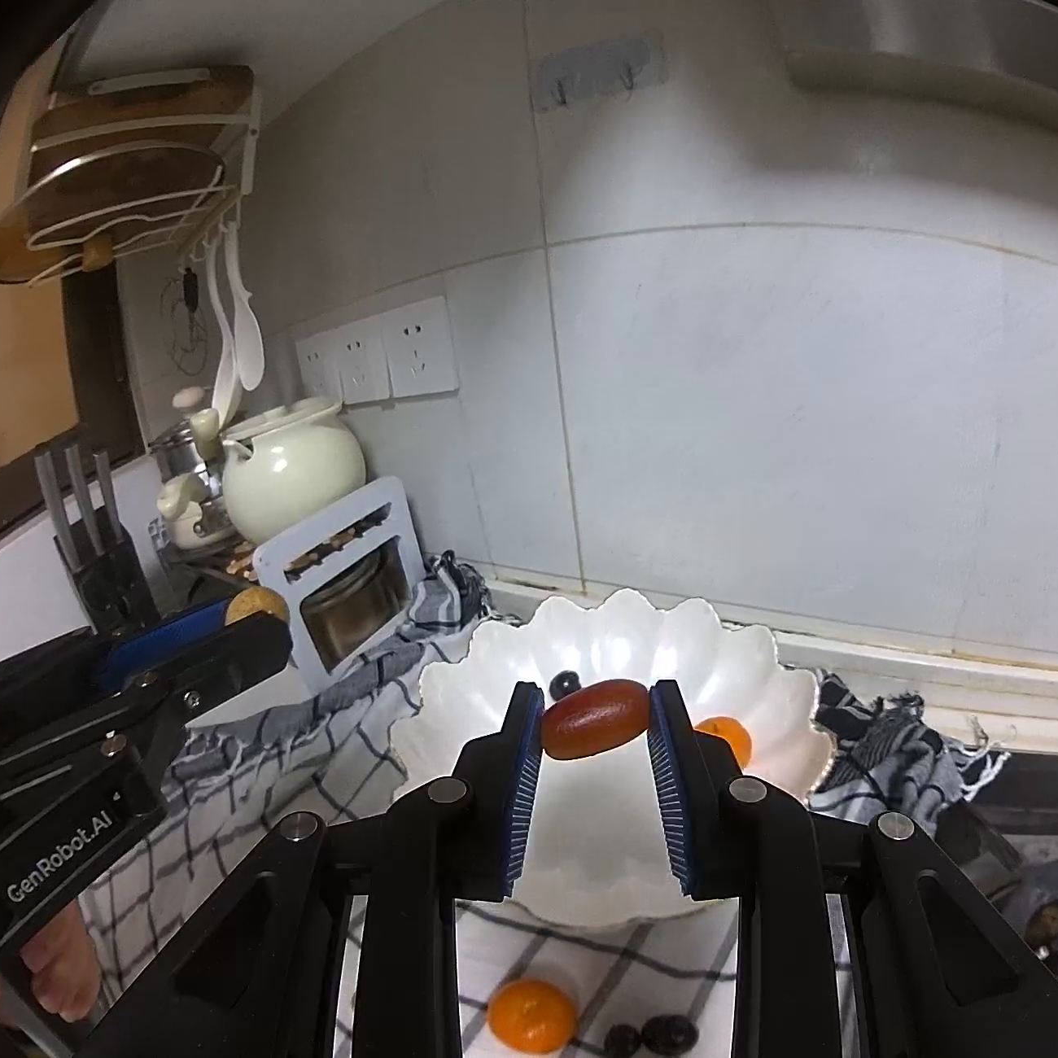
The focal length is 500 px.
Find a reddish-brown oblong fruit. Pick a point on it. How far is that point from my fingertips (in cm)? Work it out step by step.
Where the fingertips would meet: pixel (599, 698), depth ≈ 12.9 cm
Reddish-brown oblong fruit: pixel (608, 714), depth ≈ 11.3 cm
Ahead = object depth - fingertip depth = 11.3 - 12.9 = -1.6 cm
Right of the fingertips ≈ 0.2 cm
Down from the fingertips ≈ -0.1 cm
Total distance = √(ahead² + right² + down²) = √((-1.6)² + 0.2² + (-0.1)²) = 1.6 cm
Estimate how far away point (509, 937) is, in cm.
23.0
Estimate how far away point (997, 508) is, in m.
0.273
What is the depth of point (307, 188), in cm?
38.1
